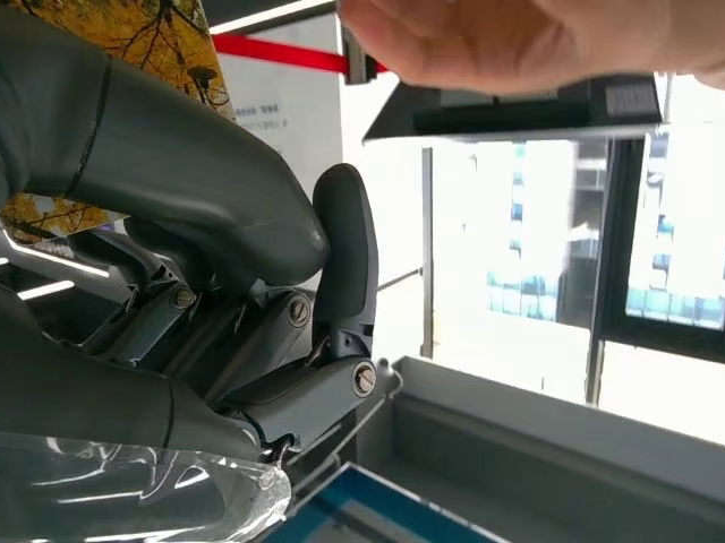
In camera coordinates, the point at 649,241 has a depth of 3004 millimetres.
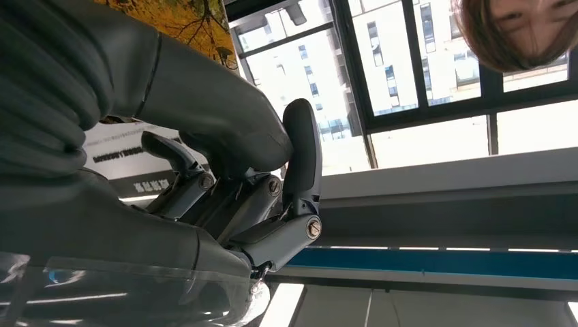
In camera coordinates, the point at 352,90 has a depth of 3289 millimetres.
